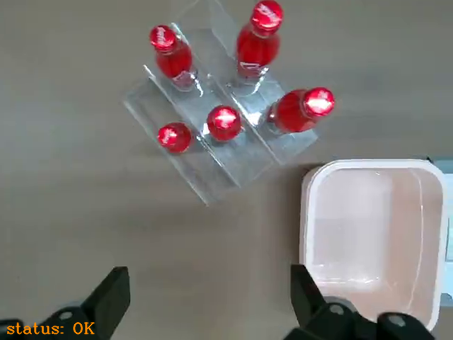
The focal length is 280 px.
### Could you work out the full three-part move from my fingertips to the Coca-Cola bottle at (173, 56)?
0.059 m to the left, 0.175 m up and 0.206 m forward

